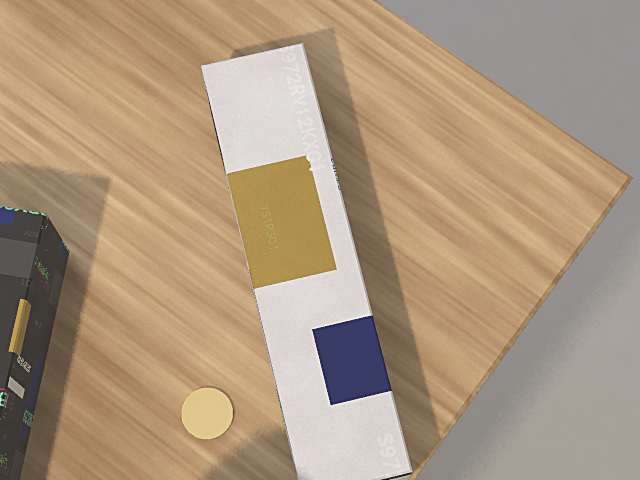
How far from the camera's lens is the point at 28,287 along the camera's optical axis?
582 millimetres

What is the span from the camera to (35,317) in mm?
601

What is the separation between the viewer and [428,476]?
1410 mm

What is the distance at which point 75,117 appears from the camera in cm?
66.3

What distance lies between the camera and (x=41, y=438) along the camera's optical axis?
24.69 inches

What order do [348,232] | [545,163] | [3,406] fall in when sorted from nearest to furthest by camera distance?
[3,406] < [348,232] < [545,163]

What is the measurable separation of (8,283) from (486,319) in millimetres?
200

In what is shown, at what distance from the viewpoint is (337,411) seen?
0.593 metres

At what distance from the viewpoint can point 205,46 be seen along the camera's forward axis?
672 mm

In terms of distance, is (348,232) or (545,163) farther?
(545,163)

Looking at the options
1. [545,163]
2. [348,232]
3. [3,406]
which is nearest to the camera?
[3,406]

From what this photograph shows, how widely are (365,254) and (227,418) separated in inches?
3.61

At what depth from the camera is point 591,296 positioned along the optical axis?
4.772 feet

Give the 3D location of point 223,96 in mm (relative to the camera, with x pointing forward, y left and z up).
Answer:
(626, 40, 59)

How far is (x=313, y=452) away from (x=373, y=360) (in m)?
0.043

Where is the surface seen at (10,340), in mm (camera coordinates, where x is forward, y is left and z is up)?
(576, 118, -38)

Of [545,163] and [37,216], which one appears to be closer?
[37,216]

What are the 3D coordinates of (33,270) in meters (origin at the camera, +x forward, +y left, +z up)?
(0.584, 0.111, -0.012)

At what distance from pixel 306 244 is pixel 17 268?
11.5 centimetres

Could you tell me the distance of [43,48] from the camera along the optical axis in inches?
26.44

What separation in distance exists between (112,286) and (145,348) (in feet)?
0.101

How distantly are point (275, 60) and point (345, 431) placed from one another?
157 mm
